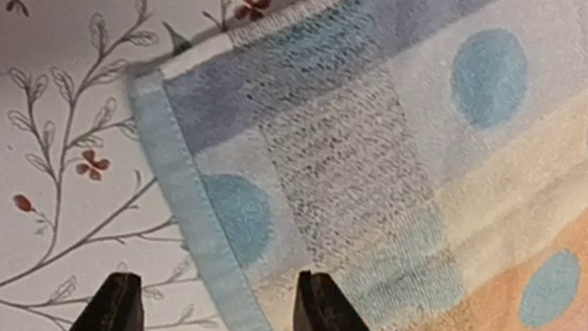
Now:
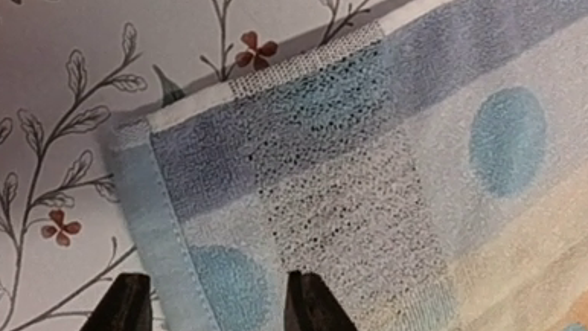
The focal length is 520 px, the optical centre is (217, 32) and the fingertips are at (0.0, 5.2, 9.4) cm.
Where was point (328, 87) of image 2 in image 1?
[314, 33]
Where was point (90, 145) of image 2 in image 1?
[113, 93]
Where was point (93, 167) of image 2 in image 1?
[117, 111]
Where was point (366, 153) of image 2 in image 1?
[351, 90]
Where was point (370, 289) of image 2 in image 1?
[362, 211]
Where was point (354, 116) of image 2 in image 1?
[339, 58]
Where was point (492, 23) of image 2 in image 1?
out of view
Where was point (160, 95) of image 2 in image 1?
[170, 47]
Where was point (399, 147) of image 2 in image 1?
[383, 84]
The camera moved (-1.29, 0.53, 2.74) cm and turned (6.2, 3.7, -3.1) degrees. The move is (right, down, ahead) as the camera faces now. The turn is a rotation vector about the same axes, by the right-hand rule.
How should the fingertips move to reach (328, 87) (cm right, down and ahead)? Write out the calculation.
In image 1: (314, 33)
Lens distortion: small
With the camera's turn undone = (314, 33) rotated by (-6.2, -3.7, 3.1) degrees = (278, 94)
Disparity in x = 278 − 328 = -50 px
Pixels from centre = 278 − 217 = 61 px
Depth = (focal length × move right − pixels from centre × move ahead) ÷ disparity = (520 × (-1.29) − 61 × 2.74) ÷ (-50) = (-670.8 − 167.14) ÷ (-50) = -837.94 ÷ (-50) = 16.8 cm
Right of the camera = (x − centre x) × depth ÷ focal length = (328 − 217) × 16.8 ÷ 520 = 3.6 cm
Down from the camera = (y − centre y) × depth ÷ focal length = (87 − 32) × 16.8 ÷ 520 = 1.8 cm
Offset = (right, down, depth) − fingertips = (3.6, 1.8, 16.8) − (0.0, 5.2, 9.4) = (3.6, -3.4, 7.4) cm
Between the fingers? no
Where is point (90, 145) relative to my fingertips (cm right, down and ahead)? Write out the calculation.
In image 1: (113, 93)
Lens distortion: too large to triangulate
Depth by eye ≈ 16.0 cm
Right of the camera ≈ -4.1 cm
Down from the camera ≈ 3.6 cm
Offset = (right, down, depth) − fingertips = (-4.1, 3.6, 16.0) − (0.0, 5.2, 9.4) = (-4.1, -1.6, 6.6) cm
Between the fingers? no
